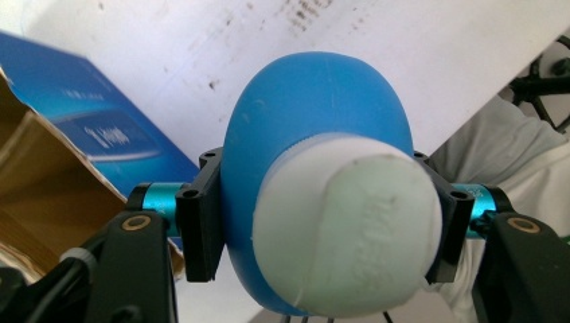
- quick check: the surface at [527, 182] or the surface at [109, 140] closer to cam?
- the surface at [109, 140]
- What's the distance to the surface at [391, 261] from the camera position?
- 62 mm
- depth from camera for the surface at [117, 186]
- 211 mm
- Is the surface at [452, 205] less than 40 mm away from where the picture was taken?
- no
